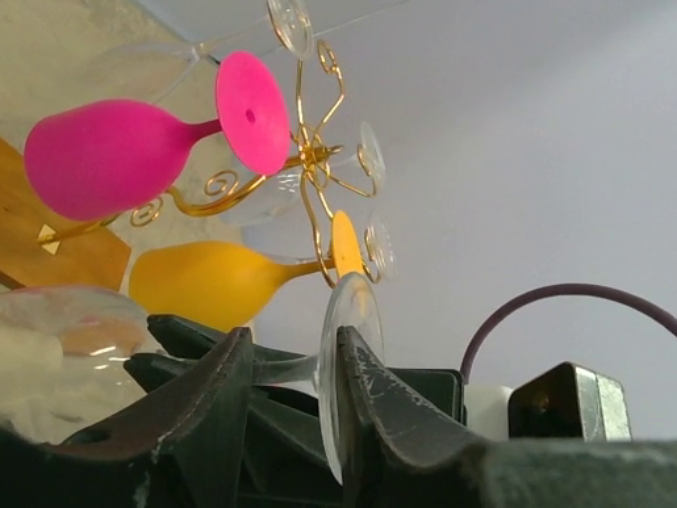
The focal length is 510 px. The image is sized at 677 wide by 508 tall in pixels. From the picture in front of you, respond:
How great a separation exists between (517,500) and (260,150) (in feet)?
0.953

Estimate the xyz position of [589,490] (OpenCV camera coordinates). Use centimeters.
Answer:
(1.5, 1.4, 3.2)

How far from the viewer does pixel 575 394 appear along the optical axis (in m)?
0.185

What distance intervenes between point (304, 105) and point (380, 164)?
51.1 centimetres

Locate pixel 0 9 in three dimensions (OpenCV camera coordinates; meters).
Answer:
(-0.366, -0.265, 0.532)

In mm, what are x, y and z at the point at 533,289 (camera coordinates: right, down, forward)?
(312, 57, 830)

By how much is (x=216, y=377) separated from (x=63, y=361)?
0.122m

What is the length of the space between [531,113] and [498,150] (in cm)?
7.8

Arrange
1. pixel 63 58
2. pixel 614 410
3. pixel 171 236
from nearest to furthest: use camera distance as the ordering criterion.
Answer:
pixel 614 410, pixel 63 58, pixel 171 236

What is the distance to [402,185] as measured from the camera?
0.898 metres

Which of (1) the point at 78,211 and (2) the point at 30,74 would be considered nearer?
(1) the point at 78,211

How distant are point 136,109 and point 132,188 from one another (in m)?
0.051

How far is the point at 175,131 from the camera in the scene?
1.060ft

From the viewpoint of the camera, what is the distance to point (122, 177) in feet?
1.066

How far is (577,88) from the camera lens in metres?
0.820

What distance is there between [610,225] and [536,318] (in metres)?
0.184

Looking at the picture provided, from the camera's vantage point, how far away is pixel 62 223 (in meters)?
0.529

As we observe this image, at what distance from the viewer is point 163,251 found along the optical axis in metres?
0.391

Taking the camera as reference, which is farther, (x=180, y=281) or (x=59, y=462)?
(x=180, y=281)

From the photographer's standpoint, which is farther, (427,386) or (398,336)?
(398,336)

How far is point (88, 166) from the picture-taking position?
1.055 ft

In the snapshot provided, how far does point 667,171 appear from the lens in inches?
30.72

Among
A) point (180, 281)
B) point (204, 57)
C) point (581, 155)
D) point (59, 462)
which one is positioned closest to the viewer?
point (59, 462)
